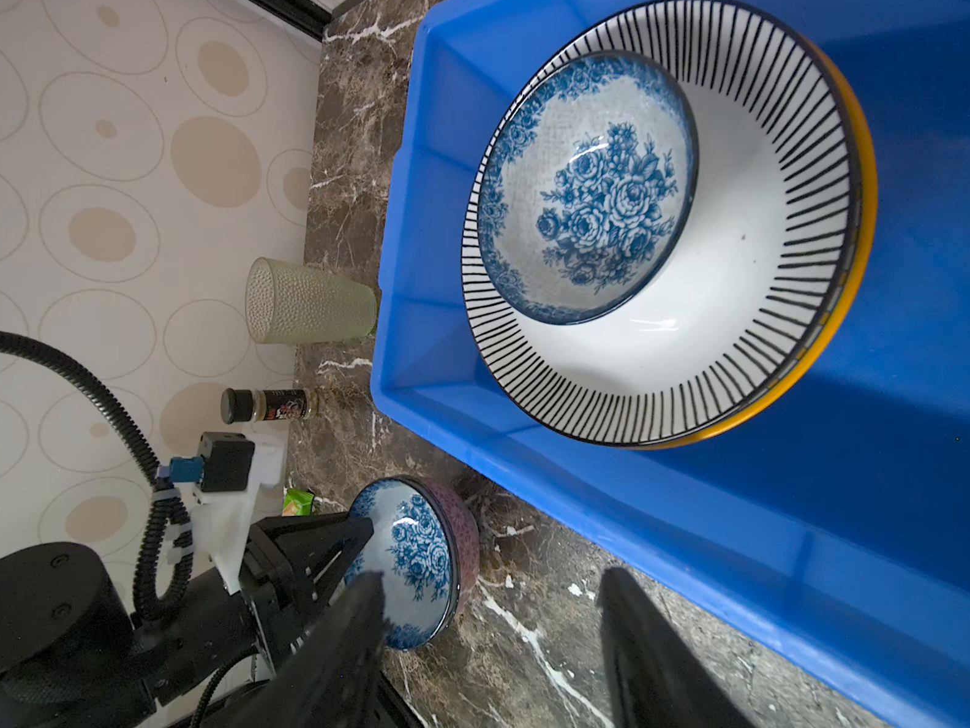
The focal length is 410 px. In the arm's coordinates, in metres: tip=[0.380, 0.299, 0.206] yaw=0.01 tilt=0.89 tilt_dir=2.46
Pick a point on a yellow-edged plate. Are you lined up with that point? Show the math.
Yellow-edged plate: pixel (858, 203)
Going straight down, the gripper lands at: (715, 465)
Error right in the image ≈ 0.065 m
Error up in the image ≈ 0.103 m
Image right, in the arm's axes = (cos(yaw), sin(yaw)) = (cos(0.01), sin(0.01)) = (1.000, 0.010)
Image up, in the arm's axes = (-sin(yaw), cos(yaw)) = (-0.010, 1.000)
Move = error right * image right + error up * image up = 0.065 * (1.000, 0.010) + 0.103 * (-0.010, 1.000) = (0.064, 0.104) m
New position = tip + move = (0.380, 0.299) + (0.064, 0.104) = (0.444, 0.403) m
Distance to move = sqrt(0.064^2 + 0.104^2) = 0.122 m
Lined up (within 0.02 m)? 0.122 >= 0.02, so no
